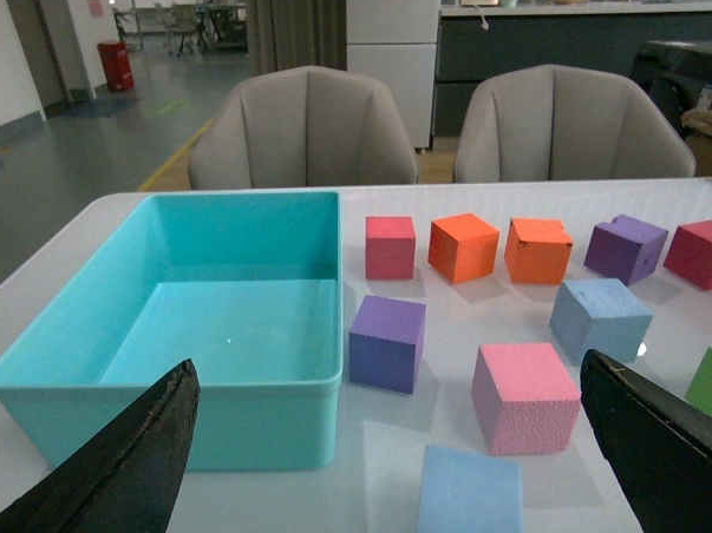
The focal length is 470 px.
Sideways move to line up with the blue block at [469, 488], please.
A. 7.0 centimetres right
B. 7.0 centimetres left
A
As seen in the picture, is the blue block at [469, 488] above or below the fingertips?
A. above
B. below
B
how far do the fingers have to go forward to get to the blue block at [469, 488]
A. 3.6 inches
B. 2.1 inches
A
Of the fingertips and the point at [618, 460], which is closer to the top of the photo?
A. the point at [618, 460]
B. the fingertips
B
